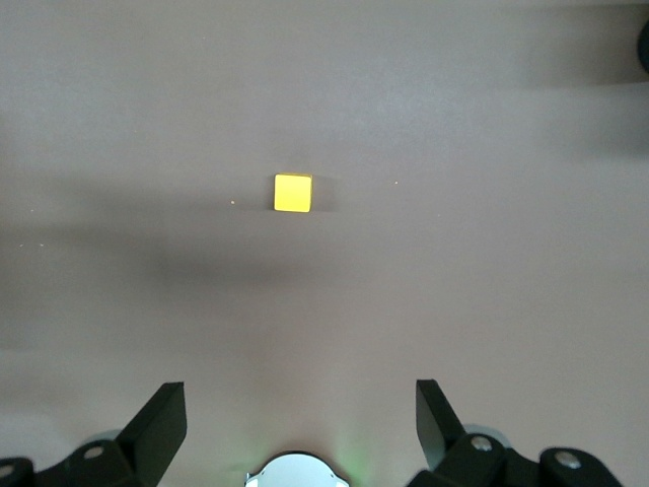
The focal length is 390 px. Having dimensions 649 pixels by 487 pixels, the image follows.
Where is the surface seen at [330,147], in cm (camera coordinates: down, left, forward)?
(-14.2, -0.4, 57.1)

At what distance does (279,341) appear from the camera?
0.650 metres

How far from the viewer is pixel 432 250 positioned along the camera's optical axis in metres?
0.606

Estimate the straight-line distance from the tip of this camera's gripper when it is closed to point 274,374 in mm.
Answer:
533

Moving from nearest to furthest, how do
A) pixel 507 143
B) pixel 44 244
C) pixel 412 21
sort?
1. pixel 412 21
2. pixel 507 143
3. pixel 44 244

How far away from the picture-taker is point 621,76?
0.538 metres

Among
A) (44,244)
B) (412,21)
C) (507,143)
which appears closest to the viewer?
(412,21)

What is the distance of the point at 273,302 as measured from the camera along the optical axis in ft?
2.076

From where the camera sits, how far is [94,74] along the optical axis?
552 millimetres

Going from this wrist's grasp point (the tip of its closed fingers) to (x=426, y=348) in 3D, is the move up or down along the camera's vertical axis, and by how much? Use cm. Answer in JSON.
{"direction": "down", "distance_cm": 11.1}

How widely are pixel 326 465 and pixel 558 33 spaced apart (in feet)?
2.534

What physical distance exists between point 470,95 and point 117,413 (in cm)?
78.1

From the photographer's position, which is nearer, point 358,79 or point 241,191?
point 358,79

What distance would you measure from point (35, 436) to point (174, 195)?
530 millimetres

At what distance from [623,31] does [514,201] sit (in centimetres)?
25.8

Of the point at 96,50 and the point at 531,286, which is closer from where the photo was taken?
the point at 96,50

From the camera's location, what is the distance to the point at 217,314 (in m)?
0.640

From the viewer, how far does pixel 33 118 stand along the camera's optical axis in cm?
56.8

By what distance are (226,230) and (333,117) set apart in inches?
9.19

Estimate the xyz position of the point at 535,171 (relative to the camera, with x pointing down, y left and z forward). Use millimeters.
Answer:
(-108, -307, 573)

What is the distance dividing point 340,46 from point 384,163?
0.173 m

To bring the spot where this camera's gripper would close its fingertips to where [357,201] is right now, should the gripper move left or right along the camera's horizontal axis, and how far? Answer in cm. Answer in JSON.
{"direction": "right", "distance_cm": 5.6}

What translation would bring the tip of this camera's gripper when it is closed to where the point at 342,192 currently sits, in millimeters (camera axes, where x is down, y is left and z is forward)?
(-139, -33, 423)

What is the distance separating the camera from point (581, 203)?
1.914 feet

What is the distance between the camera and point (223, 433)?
2.288 ft

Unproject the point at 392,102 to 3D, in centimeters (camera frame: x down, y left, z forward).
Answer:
(-20.1, -9.3, 55.4)

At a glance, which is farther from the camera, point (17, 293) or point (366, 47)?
point (17, 293)
